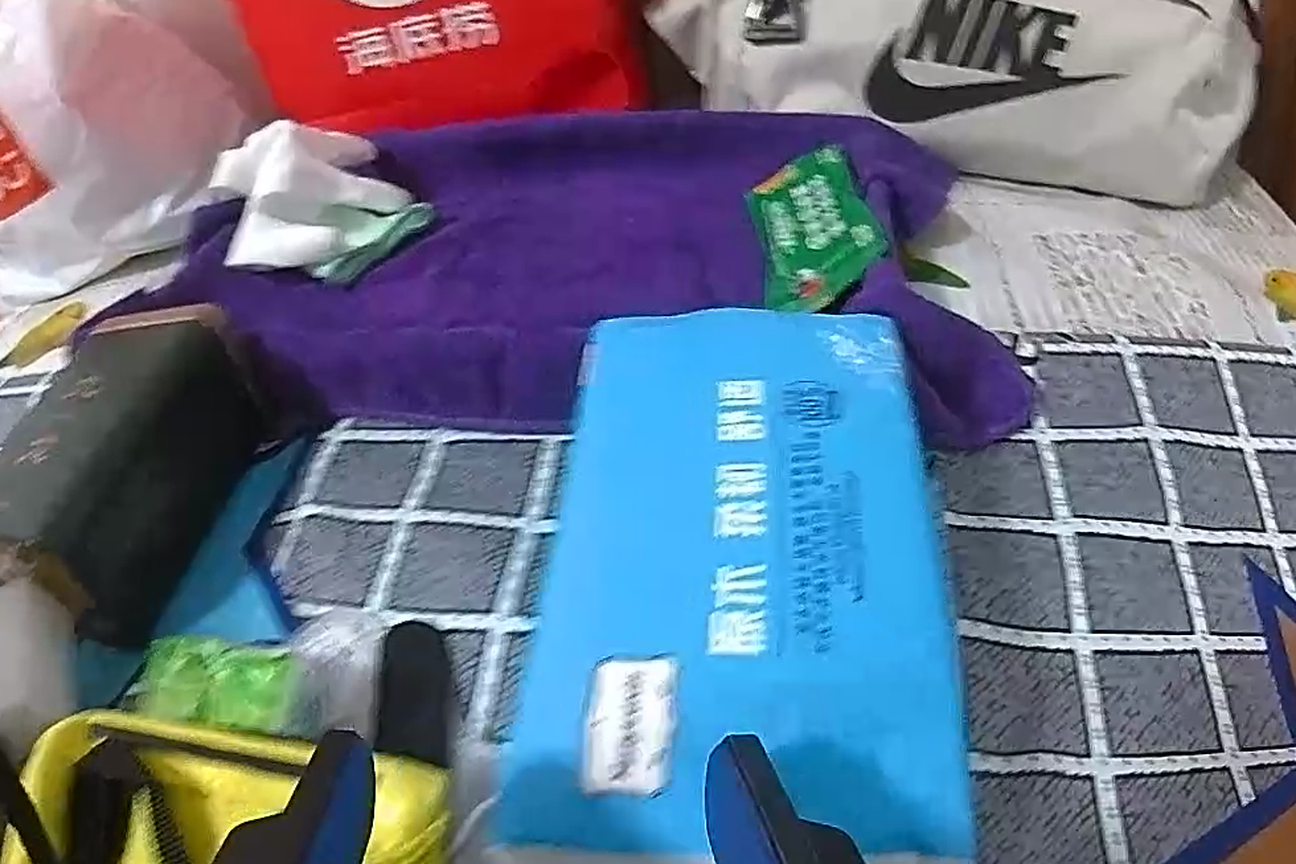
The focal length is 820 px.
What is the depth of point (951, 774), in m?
0.125
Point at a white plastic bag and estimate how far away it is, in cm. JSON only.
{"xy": [72, 118], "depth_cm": 37.9}
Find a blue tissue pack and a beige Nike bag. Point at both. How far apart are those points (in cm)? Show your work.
Blue tissue pack: pixel (747, 548), depth ≈ 16.1 cm
Beige Nike bag: pixel (1041, 35), depth ≈ 28.6 cm
Offset across the image ≈ 32.5 cm
Depth offset = 28.6 − 16.1 = 12.5 cm
Distance = √(offset across the image² + depth offset²) = √(32.5² + 12.5²) = 34.8 cm
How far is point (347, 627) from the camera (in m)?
0.247
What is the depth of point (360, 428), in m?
0.308
